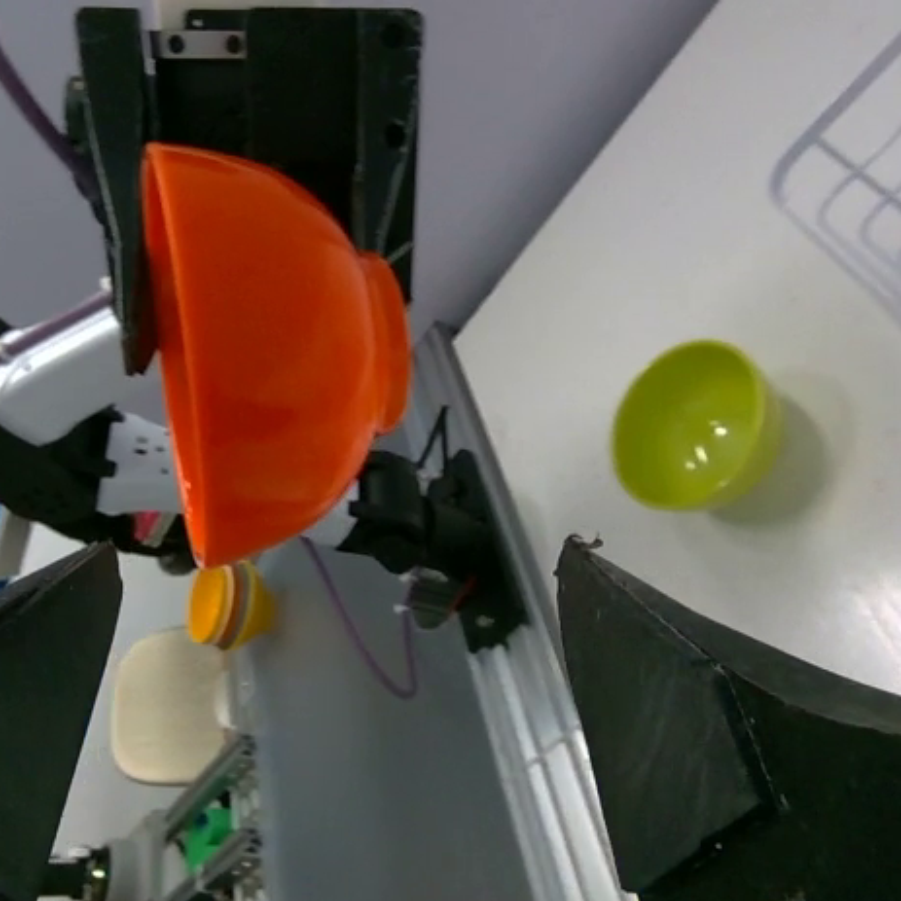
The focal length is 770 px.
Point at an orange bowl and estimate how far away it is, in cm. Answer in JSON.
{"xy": [281, 322], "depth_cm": 16.1}
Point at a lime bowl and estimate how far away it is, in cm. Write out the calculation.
Position in the image: (695, 429)
Endpoints: (613, 425), (781, 425)
Size in the image = 781 - 613 = 168 px
Physical size ≈ 10.9 cm
Depth = focal length * physical size / size in the image = 770 * 10.9 / 168 = 50.0 cm
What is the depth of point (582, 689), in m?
0.13
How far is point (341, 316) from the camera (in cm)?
17.1
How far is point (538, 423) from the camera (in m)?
0.69
